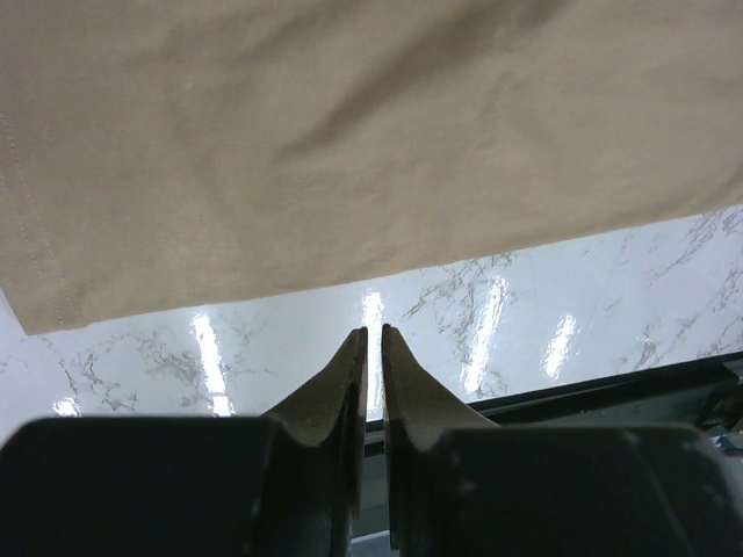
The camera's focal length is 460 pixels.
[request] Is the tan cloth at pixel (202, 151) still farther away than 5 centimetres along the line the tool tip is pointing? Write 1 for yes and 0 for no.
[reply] 1
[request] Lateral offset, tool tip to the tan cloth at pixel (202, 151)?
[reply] Just about 6.8 centimetres to the left.
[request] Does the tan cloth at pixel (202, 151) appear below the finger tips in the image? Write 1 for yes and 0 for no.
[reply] 0.
